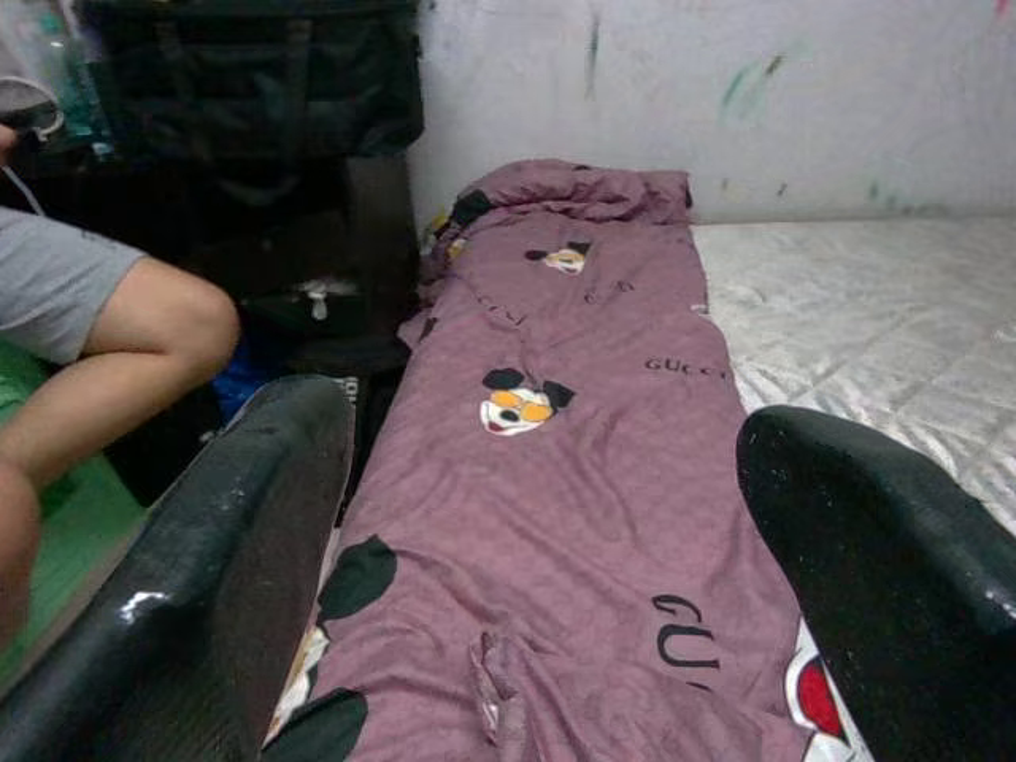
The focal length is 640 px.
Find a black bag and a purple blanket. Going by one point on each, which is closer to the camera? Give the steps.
Black bag: at (283, 83), depth ≈ 92.7 cm
Purple blanket: at (556, 588), depth ≈ 52.9 cm
Comparison: 52.9 < 92.7
Closer: purple blanket
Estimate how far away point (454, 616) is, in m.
0.513
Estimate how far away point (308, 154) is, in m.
0.974
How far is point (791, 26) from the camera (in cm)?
120.4
